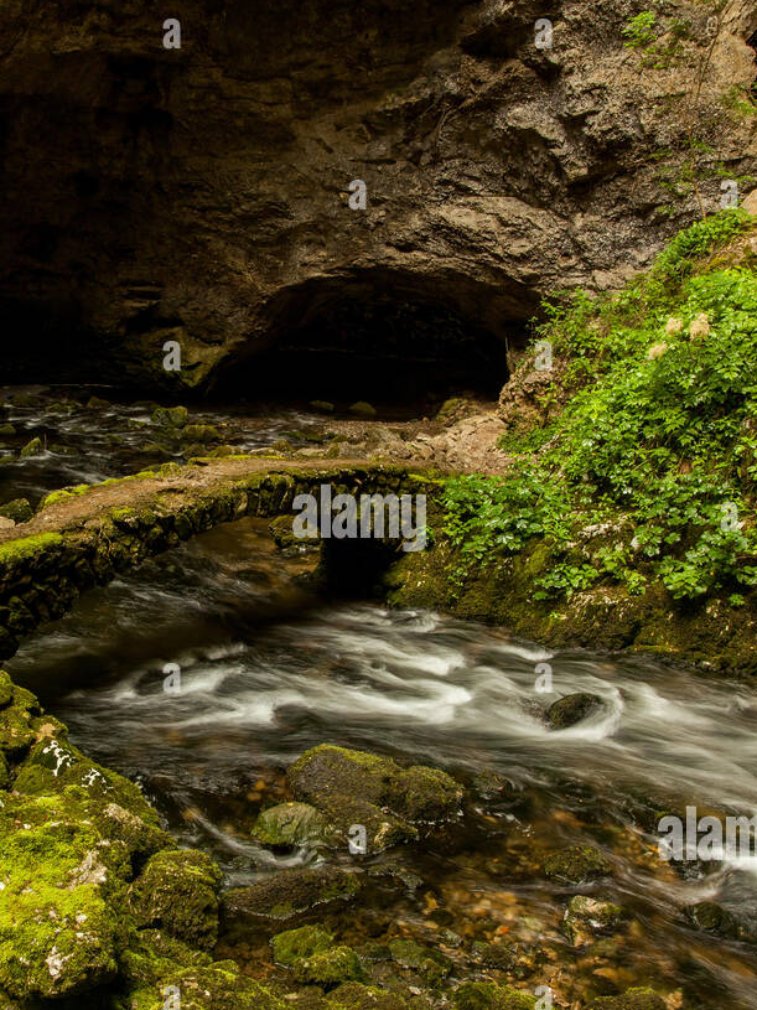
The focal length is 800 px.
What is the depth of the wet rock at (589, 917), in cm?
453.1
